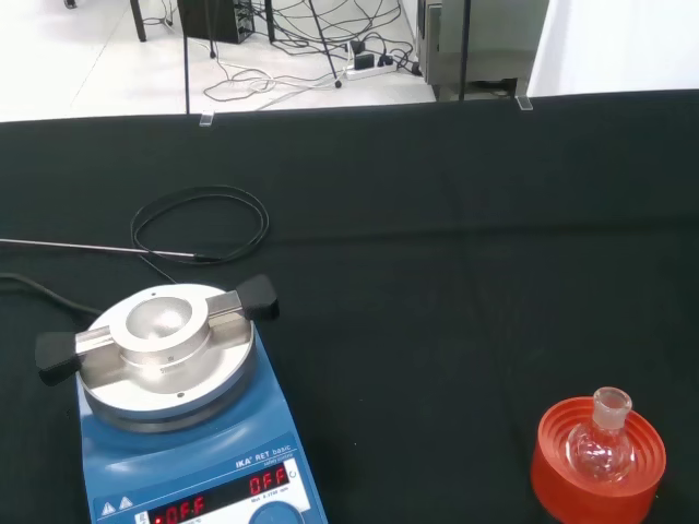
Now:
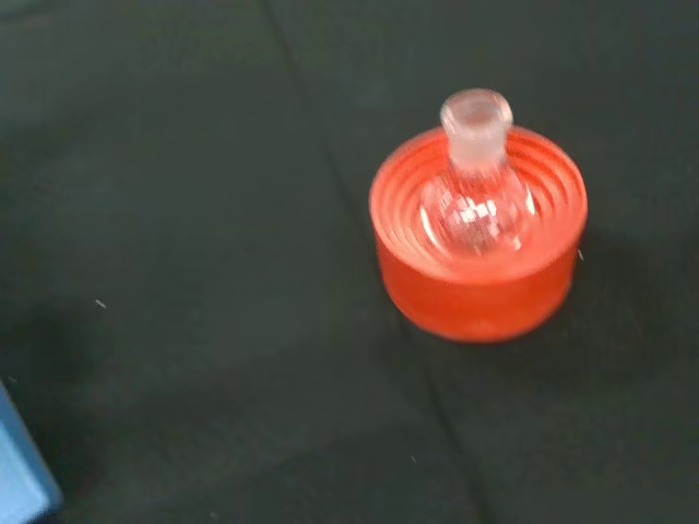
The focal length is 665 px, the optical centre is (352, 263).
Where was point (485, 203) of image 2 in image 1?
[606, 450]
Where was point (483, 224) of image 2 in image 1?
[602, 461]
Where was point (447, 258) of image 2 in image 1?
[575, 474]
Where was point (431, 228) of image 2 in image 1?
[570, 454]
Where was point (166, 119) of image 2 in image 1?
[402, 335]
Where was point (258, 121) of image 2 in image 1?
[459, 353]
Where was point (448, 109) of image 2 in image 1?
[599, 394]
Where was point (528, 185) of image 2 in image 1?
[633, 445]
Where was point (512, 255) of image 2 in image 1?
[616, 484]
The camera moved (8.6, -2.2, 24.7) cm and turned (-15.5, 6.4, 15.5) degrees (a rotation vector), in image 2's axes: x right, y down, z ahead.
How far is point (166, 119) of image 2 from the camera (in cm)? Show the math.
In image 1: (402, 335)
Lens distortion: small
Corrected for the turn = (402, 335) rotated by (15.5, -6.4, -15.5) degrees = (321, 150)
Parallax in x = 321 - 166 = 155 px
Pixels from centre = 321 - 352 = -31 px
Depth = (focal length * move right - pixels from centre * move ahead) / parallax = (665 * 8.6 - (-31) * 24.7) / 155 = (5719 - (-765.7)) / 155 = 6484.7 / 155 = 41.8 cm
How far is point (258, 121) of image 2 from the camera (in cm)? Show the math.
In image 1: (459, 353)
Lens distortion: small
Corrected for the turn = (459, 353) rotated by (15.5, -6.4, -15.5) degrees = (380, 152)
Parallax in x = 380 - 258 = 122 px
Pixels from centre = 380 - 352 = 28 px
Depth = (focal length * move right - pixels from centre * move ahead) / parallax = (665 * 8.6 - 28 * 24.7) / 122 = (5719 - 691.6) / 122 = 5027.4 / 122 = 41.2 cm
